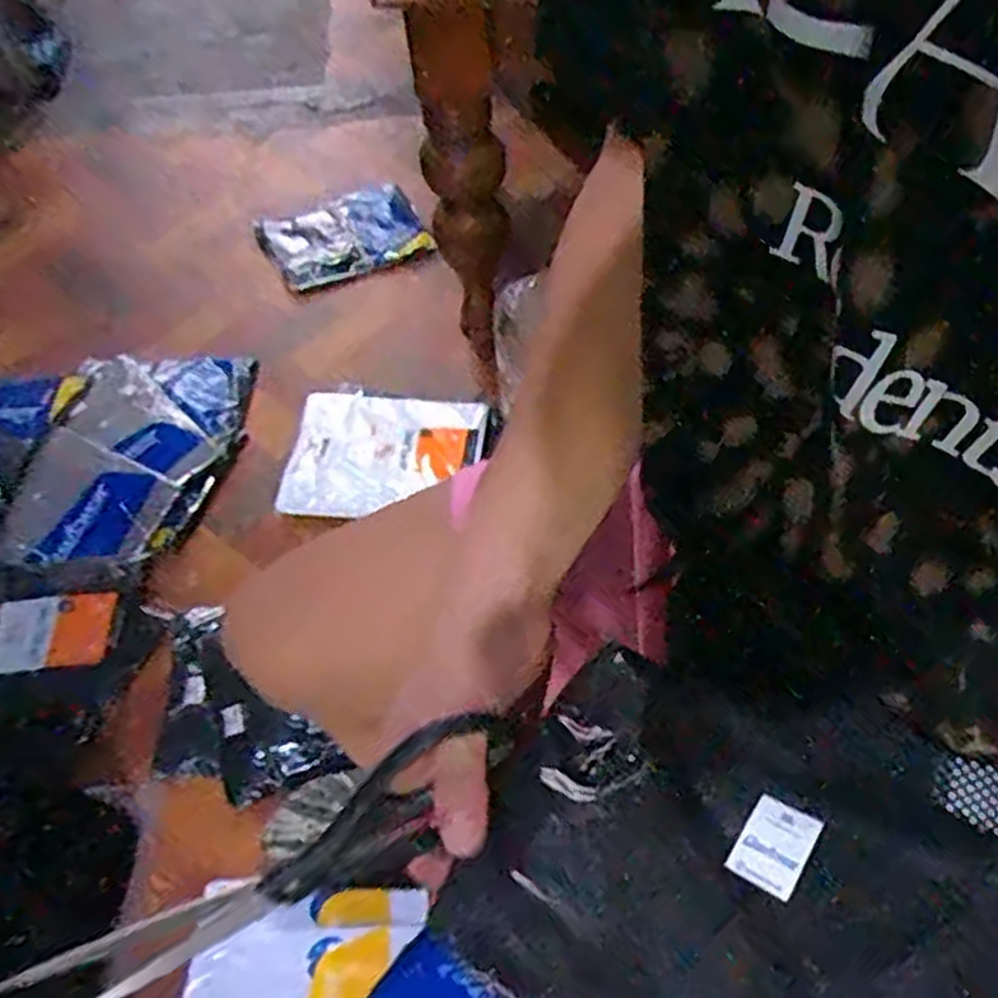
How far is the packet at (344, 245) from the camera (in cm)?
153.9
